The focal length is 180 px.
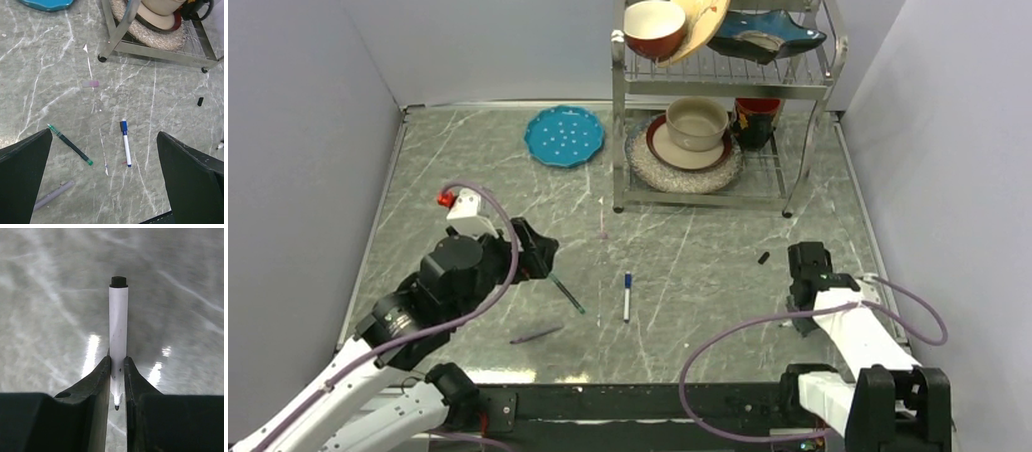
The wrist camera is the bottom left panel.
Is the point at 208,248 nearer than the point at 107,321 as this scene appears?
Yes

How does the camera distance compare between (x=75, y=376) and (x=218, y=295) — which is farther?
(x=75, y=376)

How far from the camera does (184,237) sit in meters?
0.112

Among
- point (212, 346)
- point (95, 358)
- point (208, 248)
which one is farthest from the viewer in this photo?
point (95, 358)

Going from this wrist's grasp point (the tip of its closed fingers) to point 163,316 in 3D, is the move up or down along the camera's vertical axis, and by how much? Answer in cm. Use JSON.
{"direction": "up", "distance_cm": 3.5}

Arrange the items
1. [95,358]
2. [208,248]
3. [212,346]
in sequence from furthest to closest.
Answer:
1. [95,358]
2. [212,346]
3. [208,248]

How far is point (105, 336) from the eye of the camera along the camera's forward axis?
145mm

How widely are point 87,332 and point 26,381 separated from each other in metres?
0.080

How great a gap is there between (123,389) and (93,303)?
0.073m

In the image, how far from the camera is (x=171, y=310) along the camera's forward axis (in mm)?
129

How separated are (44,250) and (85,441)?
12.3 cm

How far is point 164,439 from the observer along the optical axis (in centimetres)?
2.9

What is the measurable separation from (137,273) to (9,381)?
0.152m

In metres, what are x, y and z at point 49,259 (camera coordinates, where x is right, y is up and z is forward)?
(-0.044, 0.056, 0.131)

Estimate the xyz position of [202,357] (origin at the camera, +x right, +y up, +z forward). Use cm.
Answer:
(7.1, -1.3, 13.8)

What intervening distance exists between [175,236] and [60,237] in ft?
0.249

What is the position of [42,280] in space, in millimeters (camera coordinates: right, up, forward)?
(-51, 44, 137)

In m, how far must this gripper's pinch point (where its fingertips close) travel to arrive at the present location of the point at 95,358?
0.018

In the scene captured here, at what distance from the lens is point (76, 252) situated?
0.415 ft

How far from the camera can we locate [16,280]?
141 mm

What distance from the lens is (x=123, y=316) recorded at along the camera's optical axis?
124mm

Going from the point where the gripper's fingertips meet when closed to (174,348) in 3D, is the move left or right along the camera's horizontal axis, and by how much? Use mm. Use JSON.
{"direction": "right", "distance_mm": 44}

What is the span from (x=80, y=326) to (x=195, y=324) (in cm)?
8.7

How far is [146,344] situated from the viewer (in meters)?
0.142

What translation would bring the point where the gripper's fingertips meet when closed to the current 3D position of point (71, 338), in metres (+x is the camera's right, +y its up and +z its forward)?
(-0.037, 0.019, 0.002)

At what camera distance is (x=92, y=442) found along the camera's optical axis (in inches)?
2.91
